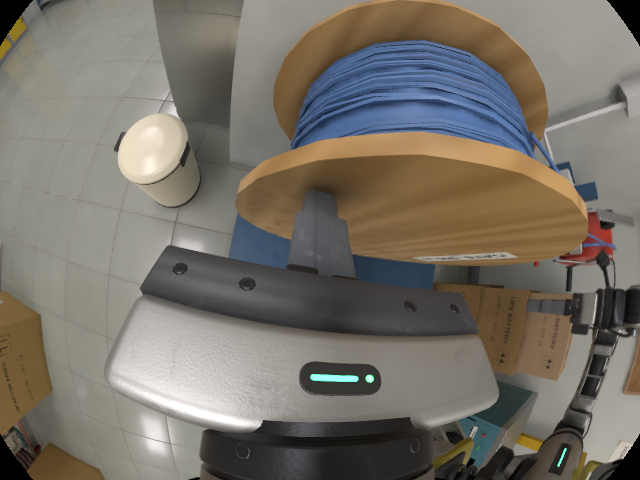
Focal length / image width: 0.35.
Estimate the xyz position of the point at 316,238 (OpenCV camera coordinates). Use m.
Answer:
(-0.002, -0.001, 0.103)

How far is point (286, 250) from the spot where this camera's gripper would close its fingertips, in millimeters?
848

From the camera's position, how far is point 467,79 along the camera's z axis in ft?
0.418

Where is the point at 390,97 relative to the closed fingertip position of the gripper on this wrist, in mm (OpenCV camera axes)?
(55, -84, -9)

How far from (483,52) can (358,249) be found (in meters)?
0.358

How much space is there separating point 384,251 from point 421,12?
1.138ft

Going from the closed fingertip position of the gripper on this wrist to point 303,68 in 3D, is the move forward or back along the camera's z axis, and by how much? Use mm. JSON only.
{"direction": "forward", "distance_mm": 66}

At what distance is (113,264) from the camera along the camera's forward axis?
707 millimetres

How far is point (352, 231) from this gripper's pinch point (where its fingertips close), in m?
0.112

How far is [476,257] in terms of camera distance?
0.283 metres

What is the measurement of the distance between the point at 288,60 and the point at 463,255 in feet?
1.149

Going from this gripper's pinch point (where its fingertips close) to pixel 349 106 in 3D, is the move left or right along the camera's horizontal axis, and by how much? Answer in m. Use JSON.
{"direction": "right", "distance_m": 0.025}

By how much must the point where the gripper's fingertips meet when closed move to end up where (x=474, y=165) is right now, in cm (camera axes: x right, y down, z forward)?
(6.7, -0.7, -7.5)

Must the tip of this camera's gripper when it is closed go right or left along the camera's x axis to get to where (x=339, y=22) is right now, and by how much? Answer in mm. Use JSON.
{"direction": "right", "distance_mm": 20}

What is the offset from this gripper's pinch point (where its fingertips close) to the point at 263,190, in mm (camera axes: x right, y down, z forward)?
(-40, -12, 8)

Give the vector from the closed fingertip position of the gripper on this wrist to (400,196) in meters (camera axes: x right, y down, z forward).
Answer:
(0.050, -0.002, -0.022)

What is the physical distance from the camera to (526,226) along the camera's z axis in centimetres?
12.1

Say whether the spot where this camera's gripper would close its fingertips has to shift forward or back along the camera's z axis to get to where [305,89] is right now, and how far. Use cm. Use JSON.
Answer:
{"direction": "forward", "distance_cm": 10.4}

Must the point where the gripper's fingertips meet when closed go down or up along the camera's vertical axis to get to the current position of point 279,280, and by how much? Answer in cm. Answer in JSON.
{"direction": "down", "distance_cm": 3.6}

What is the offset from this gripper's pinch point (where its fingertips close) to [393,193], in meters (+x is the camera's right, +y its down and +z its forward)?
(0.045, -0.003, -0.024)
